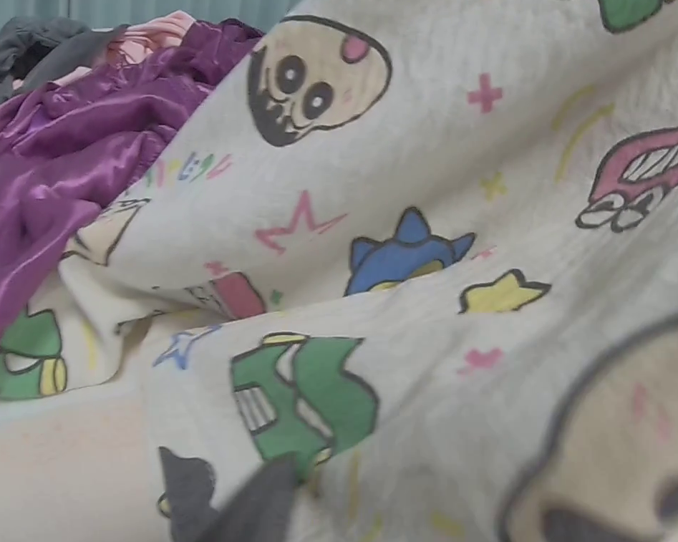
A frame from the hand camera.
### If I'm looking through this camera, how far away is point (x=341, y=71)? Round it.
approximately 9 cm

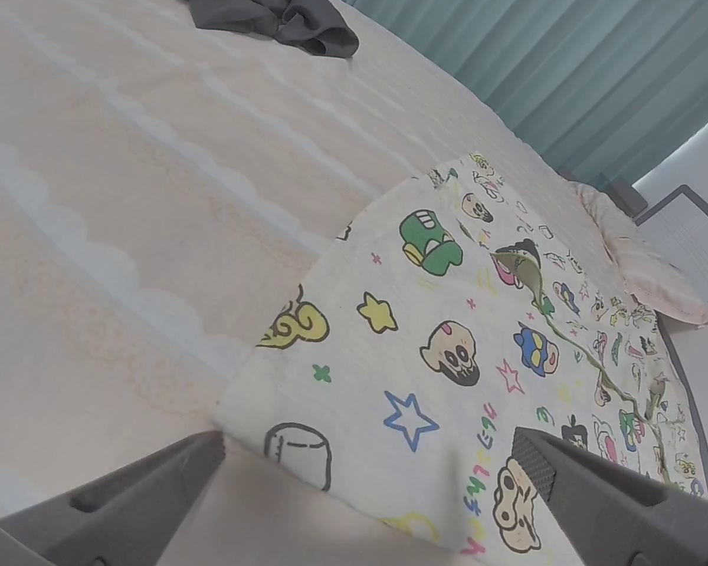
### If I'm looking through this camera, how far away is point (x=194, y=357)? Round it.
approximately 9 cm

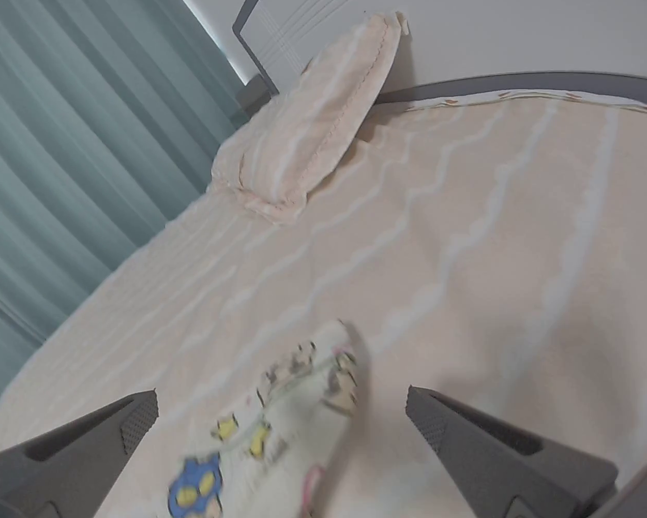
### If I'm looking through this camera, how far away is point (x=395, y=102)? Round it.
approximately 53 cm

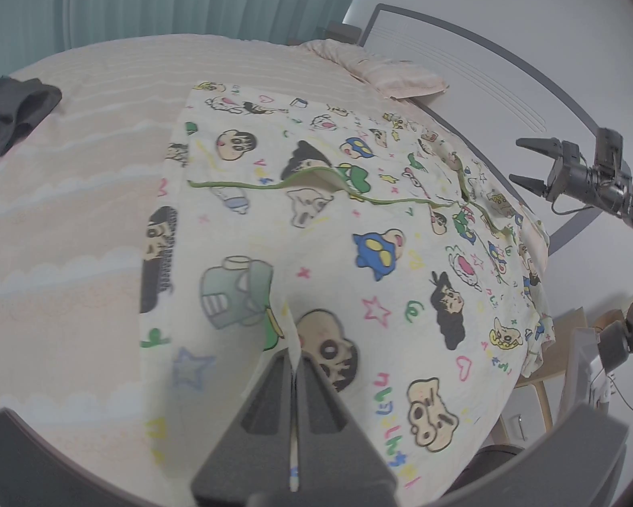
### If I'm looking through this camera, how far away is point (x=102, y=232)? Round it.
approximately 9 cm

